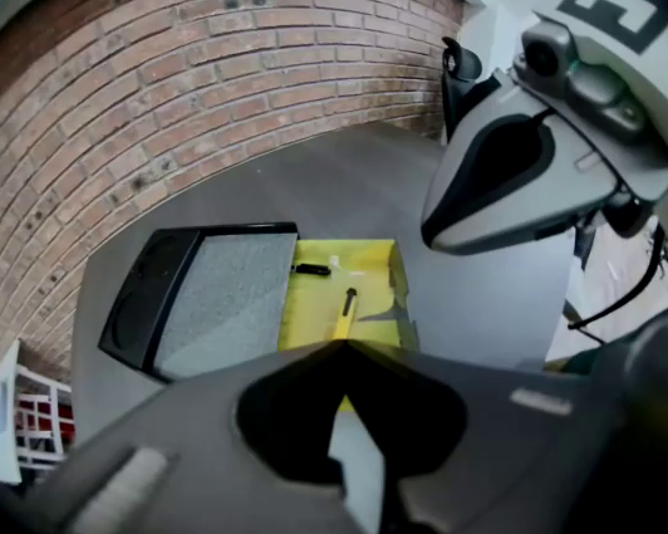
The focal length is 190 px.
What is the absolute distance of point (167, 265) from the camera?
8.13 inches

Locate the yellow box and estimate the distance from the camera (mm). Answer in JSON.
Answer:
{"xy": [309, 312], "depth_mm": 244}

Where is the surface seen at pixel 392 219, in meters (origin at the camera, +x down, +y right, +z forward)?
(-0.088, 0.109, 0.334)

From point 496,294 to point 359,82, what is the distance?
762 millimetres

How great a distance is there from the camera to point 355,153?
48.0 centimetres

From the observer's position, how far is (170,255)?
215mm

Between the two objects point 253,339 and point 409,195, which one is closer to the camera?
point 253,339

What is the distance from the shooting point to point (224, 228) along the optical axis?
23.9 centimetres

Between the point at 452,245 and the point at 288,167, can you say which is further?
the point at 288,167

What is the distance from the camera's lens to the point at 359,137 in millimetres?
549

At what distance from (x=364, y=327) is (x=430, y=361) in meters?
0.166

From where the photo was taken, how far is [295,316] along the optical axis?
24.1cm

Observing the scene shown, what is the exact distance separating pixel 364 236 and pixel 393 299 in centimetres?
12.0

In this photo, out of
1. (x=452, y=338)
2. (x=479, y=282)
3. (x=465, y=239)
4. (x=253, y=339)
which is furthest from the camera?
(x=479, y=282)

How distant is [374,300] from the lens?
25.0cm

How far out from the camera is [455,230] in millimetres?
93

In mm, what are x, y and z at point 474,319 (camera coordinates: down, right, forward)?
(77, 193, 227)

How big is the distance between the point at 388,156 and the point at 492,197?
488 millimetres

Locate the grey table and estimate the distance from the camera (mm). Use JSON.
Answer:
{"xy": [340, 186], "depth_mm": 397}
